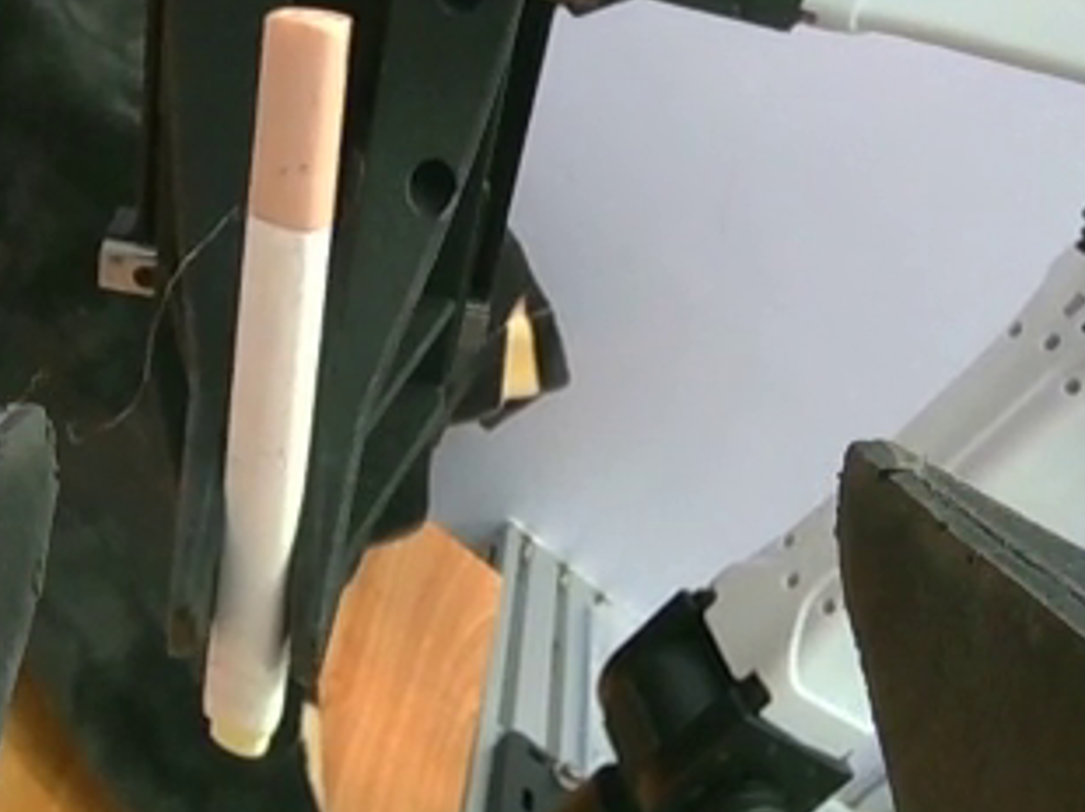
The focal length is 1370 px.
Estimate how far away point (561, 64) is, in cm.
76.0
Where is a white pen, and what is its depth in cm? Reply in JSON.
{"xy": [257, 446], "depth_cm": 20.7}
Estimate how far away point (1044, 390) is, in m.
0.442
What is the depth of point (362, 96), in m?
0.236
